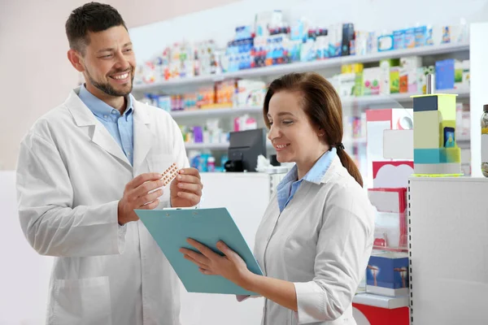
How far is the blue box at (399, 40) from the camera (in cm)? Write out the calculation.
Endpoints: (398, 29), (399, 49)
Actual span ~ 18.1 cm
Span in the image = sqrt((399 - 398)**2 + (49 - 29)**2) = 20 px
Focal length ~ 590 px
Distance = focal length * actual span / span in the image = 590 * 18.1 / 20 = 534.0 cm
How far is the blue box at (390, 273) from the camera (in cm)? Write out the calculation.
Endpoints: (389, 250), (389, 295)
Actual span ~ 17.4 cm
Span in the image = 295 - 250 = 45 px
Distance = focal length * actual span / span in the image = 590 * 17.4 / 45 = 228.1 cm
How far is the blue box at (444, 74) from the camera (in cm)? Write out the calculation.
Endpoints: (444, 59), (444, 89)
Actual span ~ 26.5 cm
Span in the image = 89 - 59 = 30 px
Distance = focal length * actual span / span in the image = 590 * 26.5 / 30 = 521.2 cm
